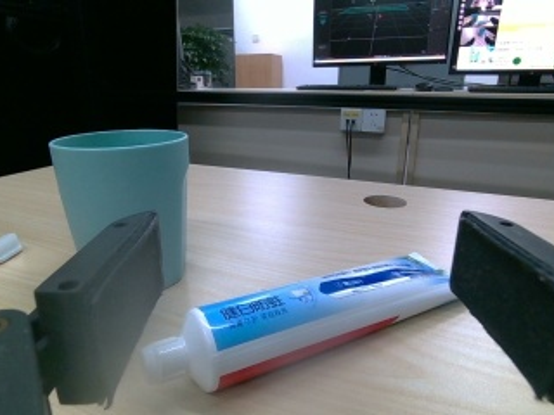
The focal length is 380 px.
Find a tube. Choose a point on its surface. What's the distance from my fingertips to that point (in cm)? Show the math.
Where the fingertips would meet: pixel (304, 235), depth ≈ 11.2 cm
Tube: pixel (251, 332), depth ≈ 16.9 cm
Ahead = object depth - fingertip depth = 16.9 - 11.2 = 5.7 cm
Right of the fingertips ≈ -1.9 cm
Down from the fingertips ≈ 4.8 cm
Straight-line distance = √(ahead² + right² + down²) = √(5.7² + (-1.9)² + 4.8²) = 7.7 cm
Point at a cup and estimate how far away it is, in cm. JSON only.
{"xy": [120, 168], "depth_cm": 21.2}
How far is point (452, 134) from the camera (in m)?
1.342
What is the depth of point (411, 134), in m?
1.386
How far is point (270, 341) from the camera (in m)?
0.172
